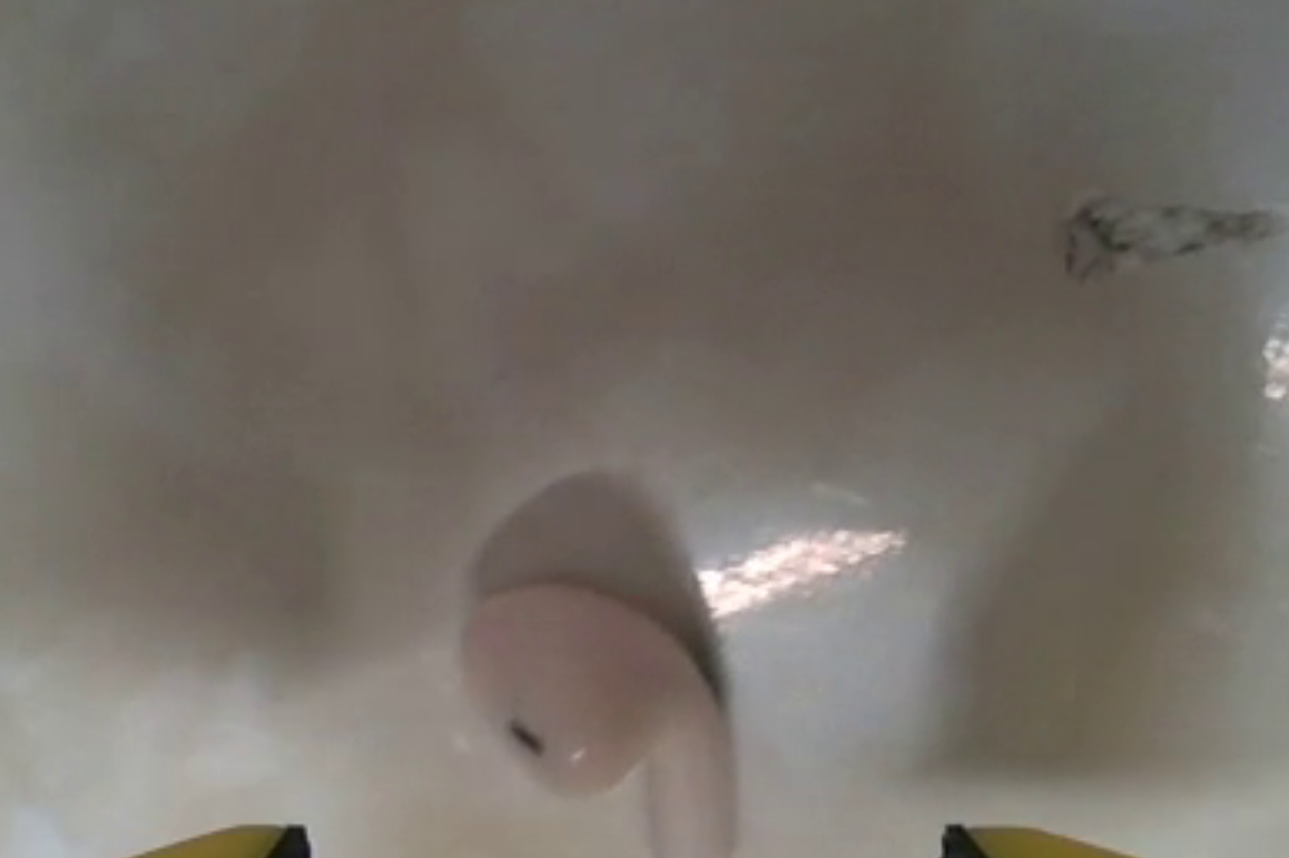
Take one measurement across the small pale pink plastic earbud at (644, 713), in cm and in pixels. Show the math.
Actual size ≈ 1.5 cm
Edge pixels: (566, 792), (696, 662)
Size in the image = sqrt((696 - 566)^2 + (792 - 662)^2) = 184 px
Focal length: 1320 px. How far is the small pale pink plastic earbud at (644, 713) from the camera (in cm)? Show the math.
Depth = focal length * actual size / size in the image = 1320 * 1.5 / 184 = 10.8 cm
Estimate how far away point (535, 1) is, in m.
0.081
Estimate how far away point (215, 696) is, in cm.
10.9
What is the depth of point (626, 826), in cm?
10.9
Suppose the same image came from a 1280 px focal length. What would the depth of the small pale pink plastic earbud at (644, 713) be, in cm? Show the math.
Depth = focal length * actual size / size in the image = 1280 * 1.5 / 184 = 10.4 cm
